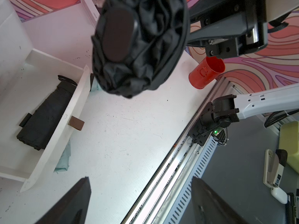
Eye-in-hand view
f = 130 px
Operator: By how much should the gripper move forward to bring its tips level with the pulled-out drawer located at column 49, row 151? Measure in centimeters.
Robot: 12.2 centimeters
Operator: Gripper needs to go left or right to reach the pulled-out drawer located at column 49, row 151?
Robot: left
